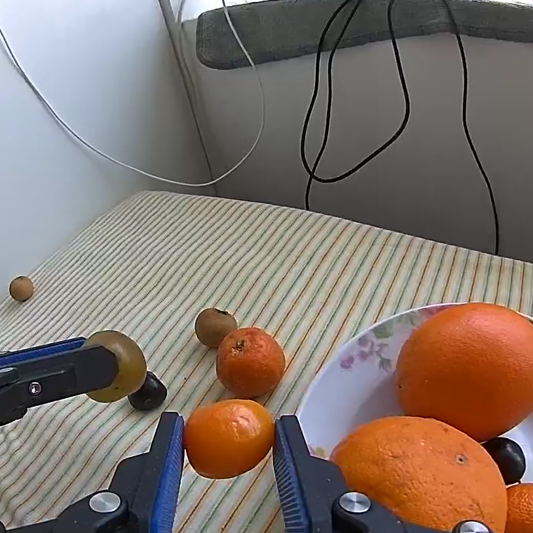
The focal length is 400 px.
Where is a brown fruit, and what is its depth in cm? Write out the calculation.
Pixel: (215, 325)
Edges: (198, 339), (227, 312)
Apparent size = sqrt((227 - 198)^2 + (339 - 312)^2) = 40 px
Actual size: about 2.6 cm
Distance from the camera = focal length * actual size / apparent size = 400 * 2.6 / 40 = 26.0 cm
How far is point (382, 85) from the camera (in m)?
0.336
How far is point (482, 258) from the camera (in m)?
0.261
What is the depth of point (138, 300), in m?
0.328
